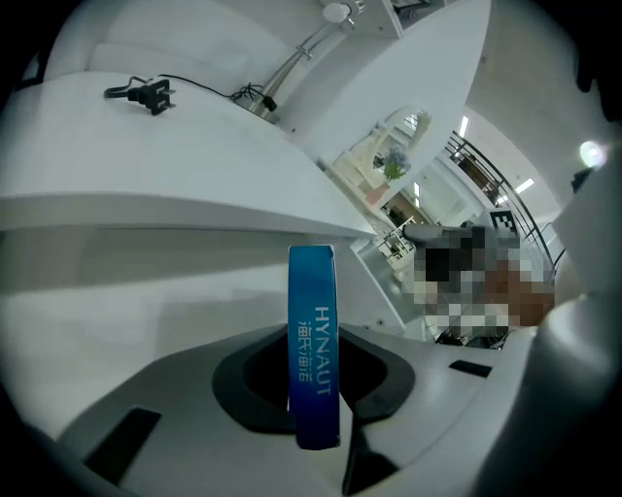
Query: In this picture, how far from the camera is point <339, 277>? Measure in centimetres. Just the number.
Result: 29.3
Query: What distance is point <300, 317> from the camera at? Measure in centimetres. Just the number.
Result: 7.5
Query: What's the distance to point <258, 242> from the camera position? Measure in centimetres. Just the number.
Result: 24.2
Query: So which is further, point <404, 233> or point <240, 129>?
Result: point <404, 233>
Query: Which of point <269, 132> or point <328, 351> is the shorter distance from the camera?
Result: point <328, 351>
